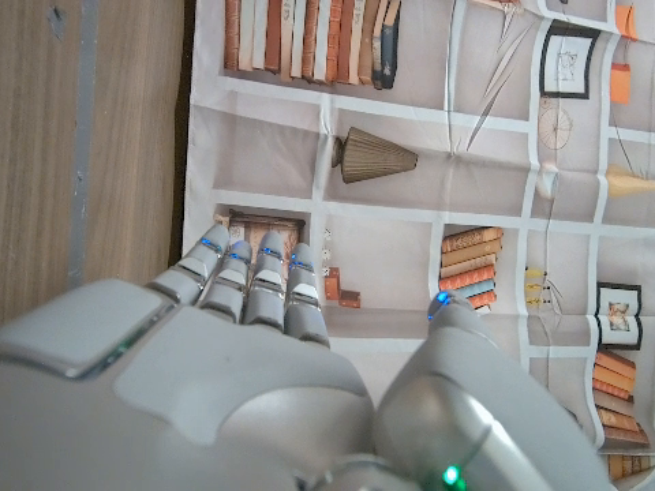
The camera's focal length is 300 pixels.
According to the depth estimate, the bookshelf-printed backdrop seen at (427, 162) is 49.0 cm from the camera.
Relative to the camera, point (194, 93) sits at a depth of 40.2 cm.
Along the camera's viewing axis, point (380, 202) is 48.3 cm out.
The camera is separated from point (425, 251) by 49.8 cm.
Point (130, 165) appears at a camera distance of 27.6 cm.
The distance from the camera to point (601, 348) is 55.0 cm.
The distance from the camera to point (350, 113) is 45.6 cm.
